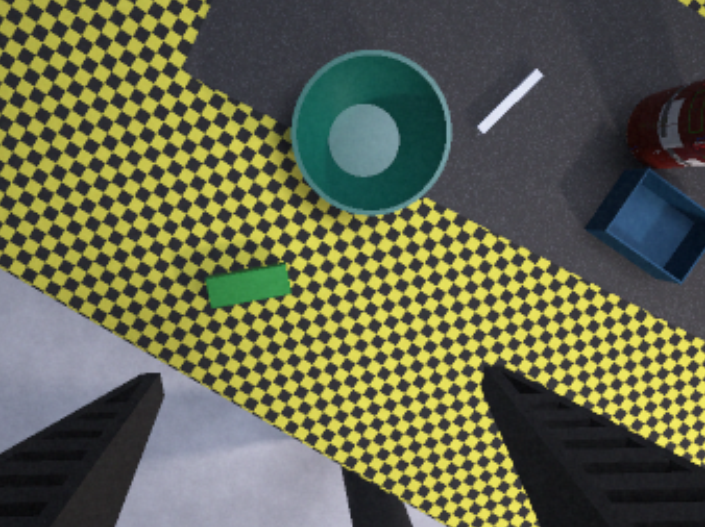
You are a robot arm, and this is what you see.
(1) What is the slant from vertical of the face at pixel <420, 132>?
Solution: 38°
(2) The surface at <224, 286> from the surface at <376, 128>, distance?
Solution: 0.182m
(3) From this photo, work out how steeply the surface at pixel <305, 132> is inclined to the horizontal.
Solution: 53°
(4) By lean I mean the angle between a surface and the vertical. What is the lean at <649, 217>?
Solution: 90°
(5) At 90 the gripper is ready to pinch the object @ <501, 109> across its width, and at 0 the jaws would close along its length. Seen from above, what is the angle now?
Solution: 43°
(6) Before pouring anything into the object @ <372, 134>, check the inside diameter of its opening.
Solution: 0.114m
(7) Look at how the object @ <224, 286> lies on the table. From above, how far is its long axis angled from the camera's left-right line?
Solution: 9°
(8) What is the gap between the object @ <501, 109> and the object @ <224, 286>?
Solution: 0.197m
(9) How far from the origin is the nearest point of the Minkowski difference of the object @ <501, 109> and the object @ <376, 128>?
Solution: 0.046m
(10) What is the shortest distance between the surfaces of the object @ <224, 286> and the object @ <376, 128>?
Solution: 0.066m
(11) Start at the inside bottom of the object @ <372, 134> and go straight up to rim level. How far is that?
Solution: 0.037m
